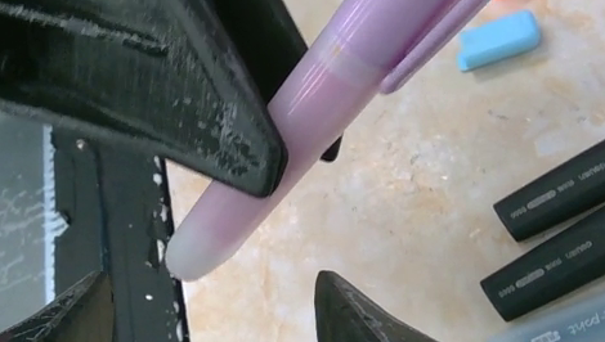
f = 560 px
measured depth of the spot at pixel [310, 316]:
33.5 centimetres
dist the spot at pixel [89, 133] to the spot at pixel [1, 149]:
48.5 centimetres
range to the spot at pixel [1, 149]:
53.5 centimetres
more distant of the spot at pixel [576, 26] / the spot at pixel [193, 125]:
the spot at pixel [576, 26]
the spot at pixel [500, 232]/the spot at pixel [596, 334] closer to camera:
the spot at pixel [596, 334]
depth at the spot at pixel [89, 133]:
12.4 centimetres
